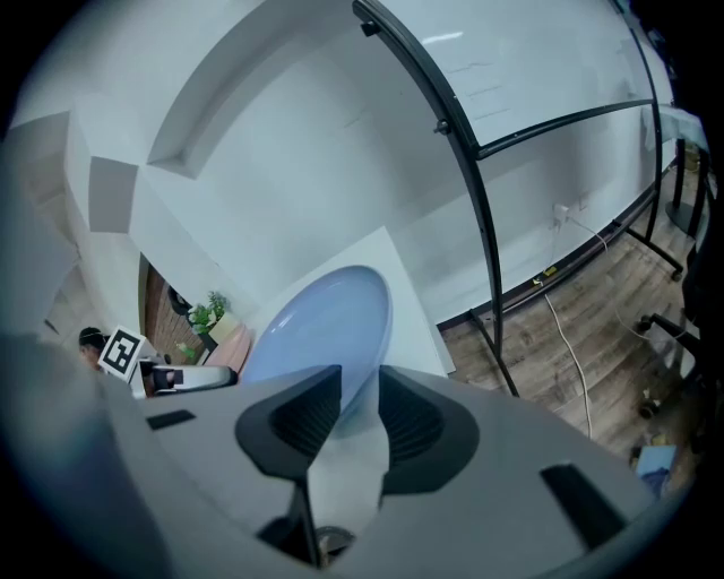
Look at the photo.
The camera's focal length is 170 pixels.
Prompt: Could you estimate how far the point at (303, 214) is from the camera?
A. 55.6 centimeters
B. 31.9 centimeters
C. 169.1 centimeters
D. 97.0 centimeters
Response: A.

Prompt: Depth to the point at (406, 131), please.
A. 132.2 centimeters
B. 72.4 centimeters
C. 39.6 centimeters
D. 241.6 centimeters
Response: C.

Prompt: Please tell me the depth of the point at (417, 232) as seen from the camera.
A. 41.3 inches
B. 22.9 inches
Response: B.

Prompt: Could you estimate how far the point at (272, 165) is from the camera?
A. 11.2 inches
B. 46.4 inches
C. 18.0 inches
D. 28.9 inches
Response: C.

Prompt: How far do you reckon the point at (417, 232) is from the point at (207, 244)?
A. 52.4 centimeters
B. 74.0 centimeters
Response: B.

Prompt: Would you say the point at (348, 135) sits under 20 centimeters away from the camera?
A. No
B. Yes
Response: A.

